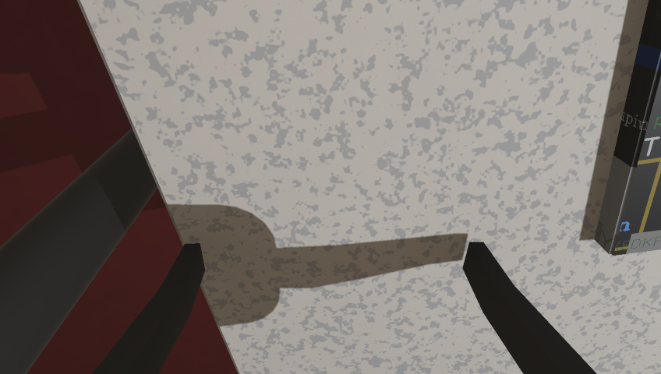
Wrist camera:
> Depth-wise, point (385, 101) or point (268, 220): which comes first? Return JSON.
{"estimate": "point (385, 101)"}
> Range to point (254, 238), in mm? Return JSON.
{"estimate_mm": 154}
> Can you estimate how far point (254, 238) is from point (430, 5), in mm? Return JSON.
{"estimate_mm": 101}
> How far into the scene is point (430, 5), counting from the camera, in mm? Return JSON.
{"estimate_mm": 114}
> Tell me the distance from the viewpoint to point (48, 33). Give it in mm. Return JSON.
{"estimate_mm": 820}
> I'm checking: point (495, 60) further than 80 millimetres from the camera? Return JSON.
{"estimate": true}
> Guess how far point (221, 4) is from the lens. Give it in mm. Return JSON.
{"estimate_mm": 112}
